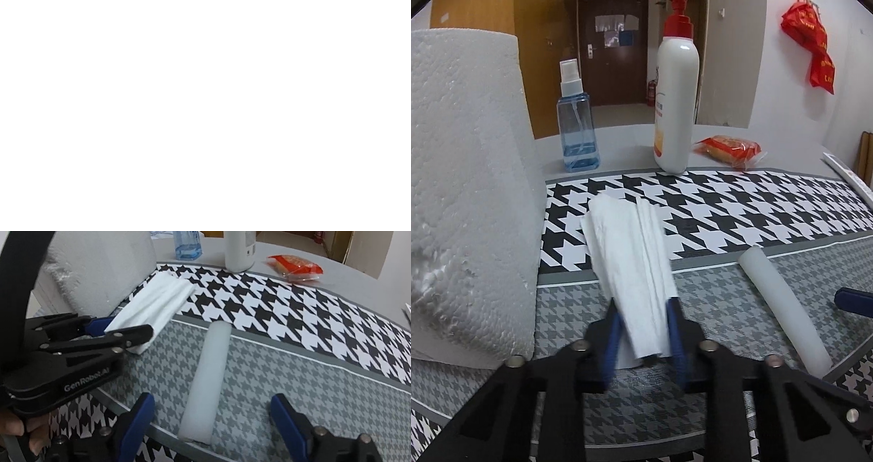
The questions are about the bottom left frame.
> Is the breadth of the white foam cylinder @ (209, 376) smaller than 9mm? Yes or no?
No
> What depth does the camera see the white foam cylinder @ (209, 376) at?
131mm
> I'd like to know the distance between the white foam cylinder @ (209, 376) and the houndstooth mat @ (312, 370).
91mm
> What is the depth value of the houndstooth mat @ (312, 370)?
137mm
